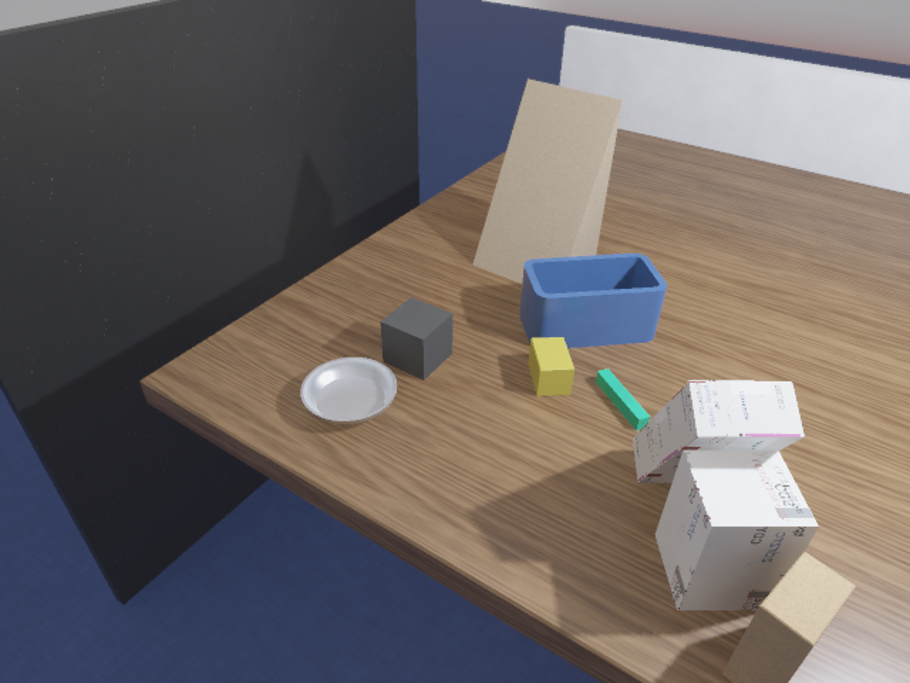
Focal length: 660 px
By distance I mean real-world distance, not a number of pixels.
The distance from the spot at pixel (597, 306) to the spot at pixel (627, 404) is 4.0 inches.
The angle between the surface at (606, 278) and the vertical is 0 deg.
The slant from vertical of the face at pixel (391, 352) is 0 deg.
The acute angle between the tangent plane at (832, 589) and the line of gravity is 90 deg.
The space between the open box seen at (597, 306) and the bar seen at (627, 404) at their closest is 1.9 inches.
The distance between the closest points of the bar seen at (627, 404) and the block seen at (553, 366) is 1.0 inches.
